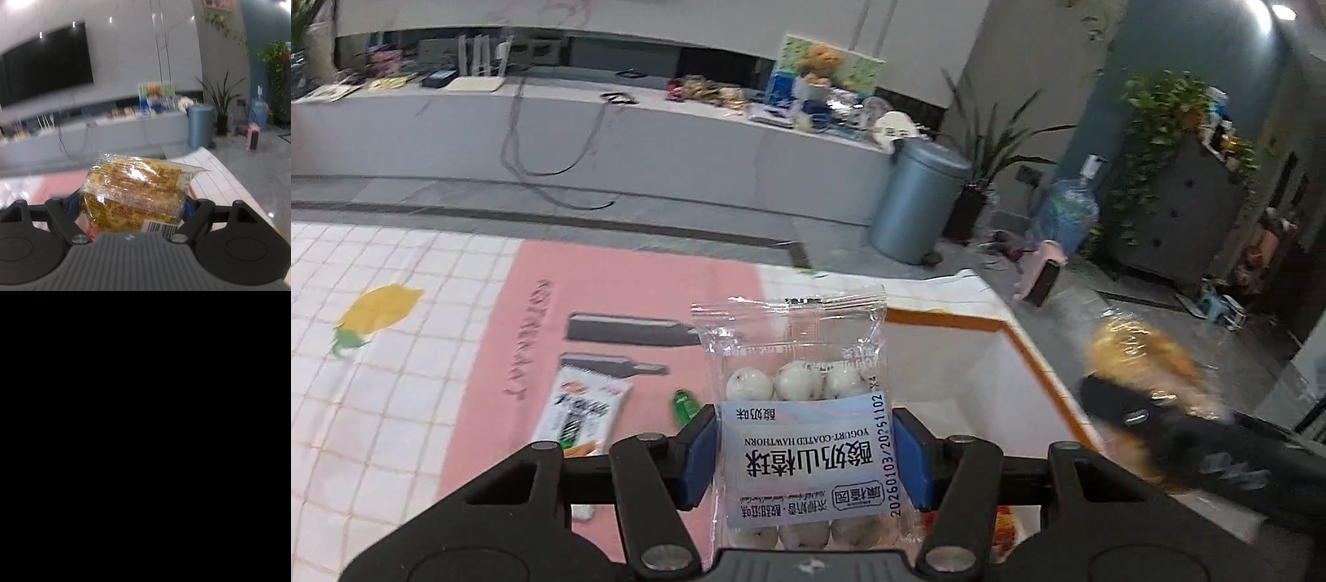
[request] How much distance separates the camera from the spot at (181, 17)? Use meters. Roughly is fine.
[reply] 1.4 m
[request] If I drew a straight line from the spot at (201, 123) to the spot at (160, 131), how long would it be? Use meters. Roughly is fine.
[reply] 0.4 m
[request] Checking: how far is the spot at (192, 71) from my camera right now? Use meters. Roughly is fine.
[reply] 1.7 m
[request] What's the straight distance from the spot at (205, 127) over to the spot at (181, 17)? Use meters. Roughly is fine.
[reply] 1.2 m
[request] What distance separates the spot at (259, 168) from the camera? Use meters. Roughly is fine.
[reply] 1.1 m
